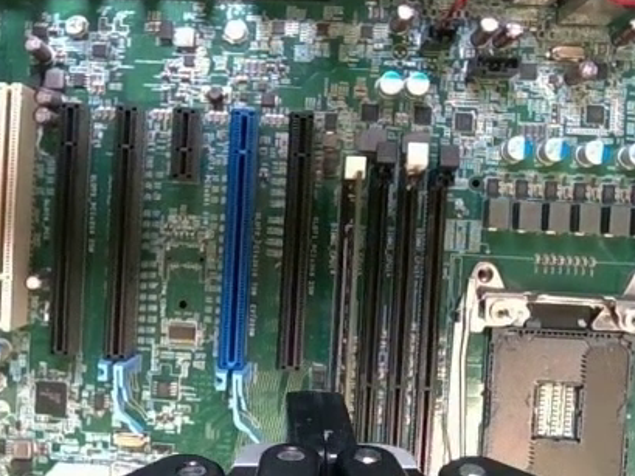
how far away is the surface at (582, 14) from the camera in this shot
A) 87.4 centimetres B) 43.3 centimetres C) 176.2 centimetres D) 21.5 centimetres

D)

What's the depth of the surface at (151, 0) in this frame?
A) 21.8 centimetres B) 33.6 centimetres C) 80.2 centimetres D) 51.9 centimetres

A)

Is the surface at (148, 411) at less than 10 centimetres from the camera?
A) Yes B) No

B)

Say the depth of the surface at (142, 453).
A) 11.9 centimetres B) 22.0 centimetres

B)

Tell me how far into the scene the surface at (457, 411) sits, measured from the camera.
A) 22.2 centimetres B) 11.9 centimetres C) 6.4 centimetres

A)

Guess how far the surface at (10, 132) is from the lens.
A) 20.2 centimetres B) 32.5 centimetres

A)

Please tell me the depth of the surface at (168, 64) as seen from the camera.
A) 21.9 centimetres B) 33.6 centimetres C) 51.7 centimetres D) 14.2 centimetres

A)

